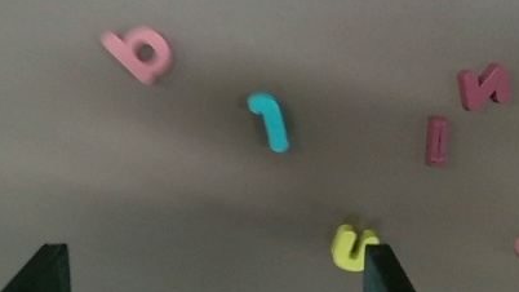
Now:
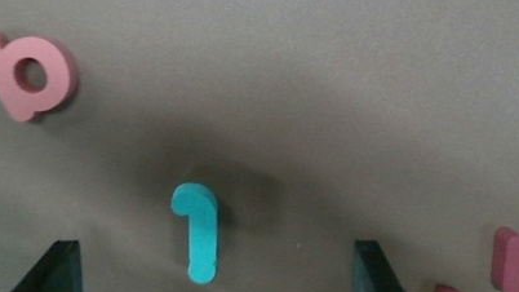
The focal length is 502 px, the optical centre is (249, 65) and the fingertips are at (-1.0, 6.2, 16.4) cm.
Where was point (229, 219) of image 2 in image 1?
[286, 109]
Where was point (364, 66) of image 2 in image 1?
out of view
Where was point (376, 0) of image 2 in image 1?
out of view
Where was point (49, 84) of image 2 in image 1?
[157, 56]
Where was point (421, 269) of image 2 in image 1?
[415, 110]
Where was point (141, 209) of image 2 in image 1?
[232, 118]
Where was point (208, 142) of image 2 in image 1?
[261, 65]
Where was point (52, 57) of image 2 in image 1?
[154, 38]
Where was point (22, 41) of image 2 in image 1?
[134, 32]
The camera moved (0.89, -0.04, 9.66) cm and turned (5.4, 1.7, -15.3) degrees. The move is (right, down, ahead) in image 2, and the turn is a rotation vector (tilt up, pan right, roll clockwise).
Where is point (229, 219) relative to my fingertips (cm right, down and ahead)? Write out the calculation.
In image 1: (286, 109)
Lens distortion: small
Corrected for the turn = (286, 109) rotated by (-5.4, -1.7, 15.3) degrees = (252, 163)
Parallax in y = 163 - 219 = -56 px
Pixels from centre = 163 - 65 = 98 px
Depth = (focal length * move down - pixels from centre * move ahead) / parallax = (502 * (-0.04) - 98 * 9.66) / (-56) = (-20.08 - 946.68) / (-56) = -966.76 / (-56) = 17.3 cm
Right of the camera = (x - centre x) * depth / focal length = (229 - 249) * 17.3 / 502 = -0.7 cm
Down from the camera = (y - centre y) * depth / focal length = (219 - 65) * 17.3 / 502 = 5.3 cm
Offset = (right, down, depth) - fingertips = (-0.7, 5.3, 17.3) - (-1.0, 6.2, 16.4) = (0.3, -0.9, 0.9) cm
Is that point where the fingertips would close? maybe
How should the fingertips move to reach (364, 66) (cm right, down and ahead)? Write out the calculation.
In image 1: out of view, so can't triangulate
Estimated depth: about 16.9 cm
Right of the camera = (x - centre x) * depth / focal length = (364 - 249) * 16.9 / 502 = 3.9 cm
Down from the camera = (y - centre y) * depth / focal length = (66 - 65) * 16.9 / 502 = 0.0 cm
Offset = (right, down, depth) - fingertips = (3.9, 0.0, 16.9) - (-1.0, 6.2, 16.4) = (4.9, -6.2, 0.5) cm
Is that point where the fingertips would close? no
